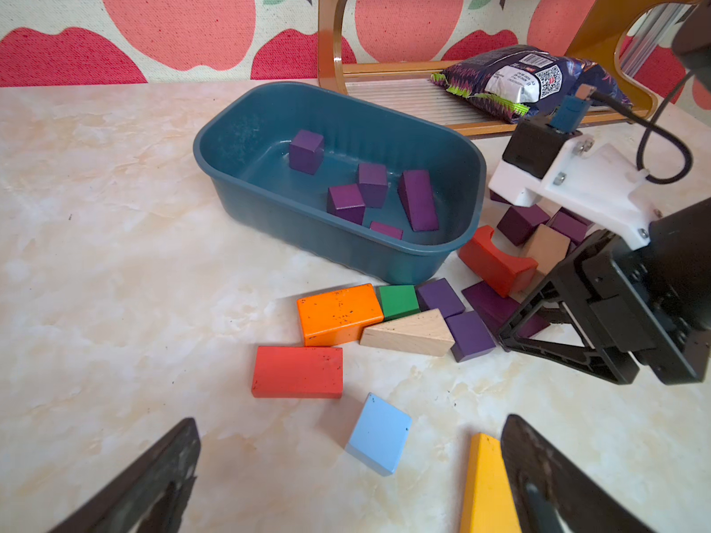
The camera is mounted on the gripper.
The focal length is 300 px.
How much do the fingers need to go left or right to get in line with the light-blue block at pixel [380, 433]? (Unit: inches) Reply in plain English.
Compared with the fingertips, the light-blue block at pixel [380, 433] sits off to the side by 0.7 in to the right.

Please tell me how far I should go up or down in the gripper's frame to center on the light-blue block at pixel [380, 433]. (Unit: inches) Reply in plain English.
The gripper's vertical error to the light-blue block at pixel [380, 433], expressed in its own frame, is 2.9 in down.

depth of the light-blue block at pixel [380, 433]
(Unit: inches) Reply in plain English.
The light-blue block at pixel [380, 433] is at a depth of 6.8 in.

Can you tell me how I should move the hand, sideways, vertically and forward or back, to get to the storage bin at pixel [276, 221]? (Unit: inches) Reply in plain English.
Getting the fingertips onto the storage bin at pixel [276, 221] requires moving 2.3 in to the left, 0.1 in up and 6.9 in forward.

